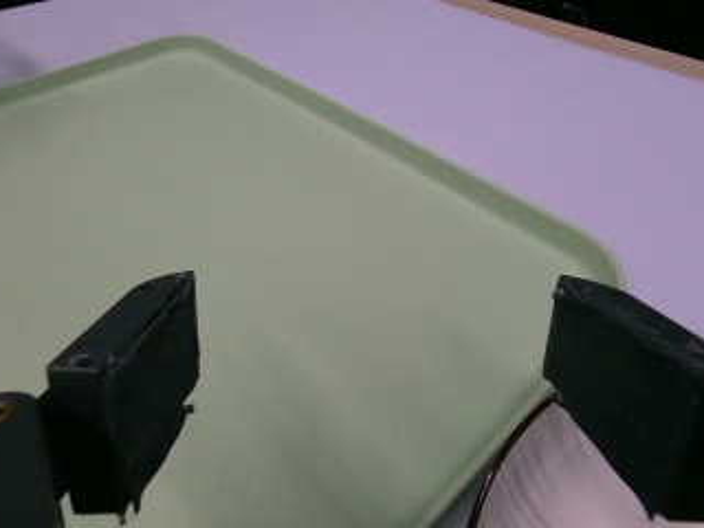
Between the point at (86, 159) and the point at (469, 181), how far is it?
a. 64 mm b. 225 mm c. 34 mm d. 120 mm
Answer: b
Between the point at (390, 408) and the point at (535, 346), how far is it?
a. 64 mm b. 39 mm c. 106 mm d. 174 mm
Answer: a
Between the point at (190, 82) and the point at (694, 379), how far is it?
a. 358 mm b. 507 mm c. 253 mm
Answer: a
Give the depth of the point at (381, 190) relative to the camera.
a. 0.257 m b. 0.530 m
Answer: a
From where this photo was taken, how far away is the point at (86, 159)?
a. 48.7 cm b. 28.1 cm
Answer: b
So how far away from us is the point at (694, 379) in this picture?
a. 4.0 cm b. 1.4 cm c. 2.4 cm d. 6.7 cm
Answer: d
